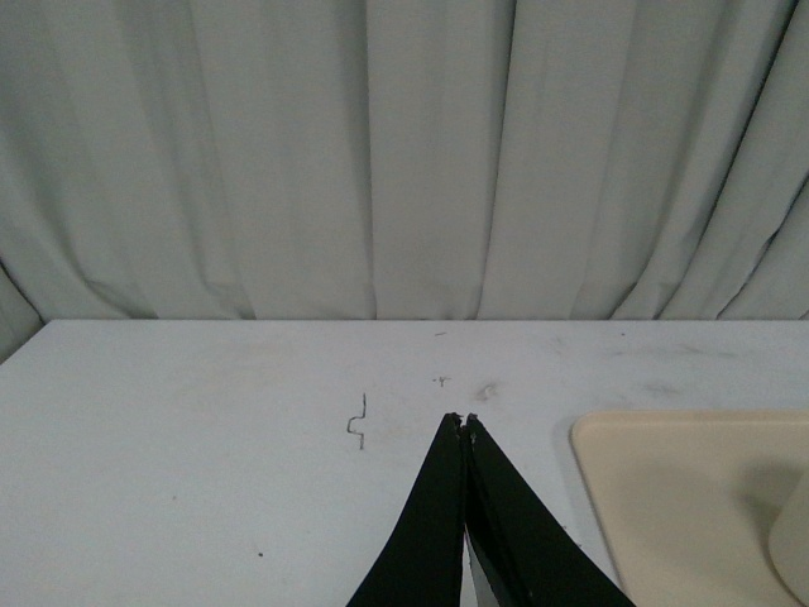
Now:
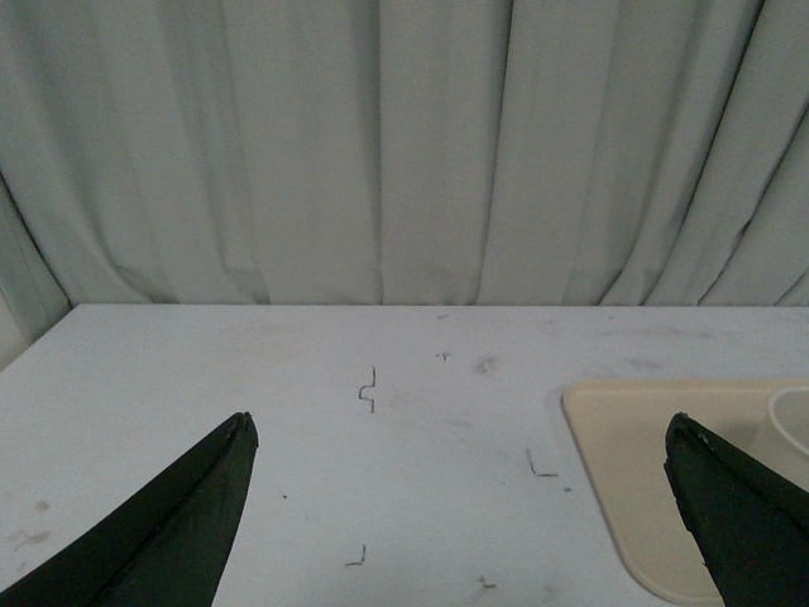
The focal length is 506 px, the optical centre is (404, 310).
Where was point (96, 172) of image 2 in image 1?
[59, 181]
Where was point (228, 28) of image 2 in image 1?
[195, 21]
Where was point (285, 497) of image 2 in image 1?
[260, 555]
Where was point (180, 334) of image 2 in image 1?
[156, 355]
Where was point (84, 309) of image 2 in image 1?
[55, 326]
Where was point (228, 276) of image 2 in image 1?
[208, 291]
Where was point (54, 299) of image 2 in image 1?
[23, 315]
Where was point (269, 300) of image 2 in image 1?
[255, 315]
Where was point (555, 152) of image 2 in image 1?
[564, 158]
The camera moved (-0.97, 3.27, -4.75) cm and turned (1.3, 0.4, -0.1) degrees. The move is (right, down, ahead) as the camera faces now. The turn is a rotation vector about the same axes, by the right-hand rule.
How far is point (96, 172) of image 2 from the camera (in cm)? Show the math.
Match in image 1: (59, 181)
Lens distortion: small
Without the rotation = (59, 181) rotated by (-1.3, -0.4, 0.1) degrees = (56, 192)
Shift in x = 56 - 96 = -40 px
Pixels from centre = 56 - 404 = -348 px
Depth = (focal length * move right - pixels from centre * move ahead) / shift = (506 * (-0.97) - (-348) * (-4.75)) / (-40) = (-490.82 - 1653) / (-40) = -2143.82 / (-40) = 53.6 cm
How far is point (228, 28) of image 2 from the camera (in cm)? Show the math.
Match in image 1: (195, 21)
Lens distortion: small
Without the rotation = (195, 21) rotated by (-1.3, -0.4, 0.1) degrees = (194, 35)
Shift in x = 194 - 228 = -34 px
Pixels from centre = 194 - 404 = -210 px
Depth = (focal length * move right - pixels from centre * move ahead) / shift = (506 * (-0.97) - (-210) * (-4.75)) / (-34) = (-490.82 - 997.5) / (-34) = -1488.32 / (-34) = 43.8 cm
